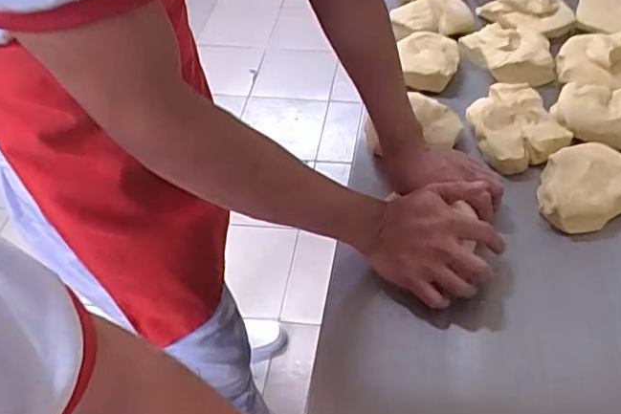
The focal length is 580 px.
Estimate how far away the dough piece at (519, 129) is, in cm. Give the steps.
Opposite edges: (488, 91), (547, 160)
Actual size ≈ 11.3 cm
Apparent size = √((547 − 488)² + (160 − 91)²) = 91 px
Depth = focal length × actual size / apparent size = 580 × 11.3 / 91 = 72.0 cm
